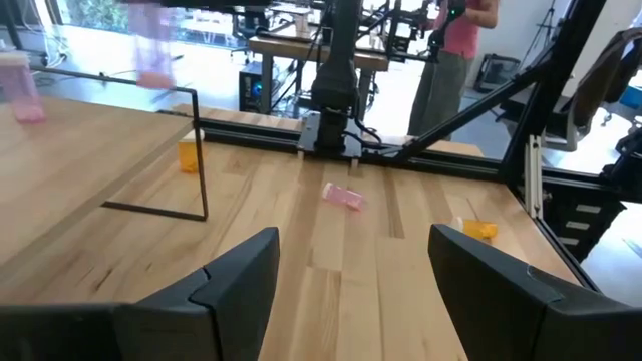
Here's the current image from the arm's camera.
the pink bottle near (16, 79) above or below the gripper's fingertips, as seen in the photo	above
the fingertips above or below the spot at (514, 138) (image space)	below
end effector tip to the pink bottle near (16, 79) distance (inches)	14
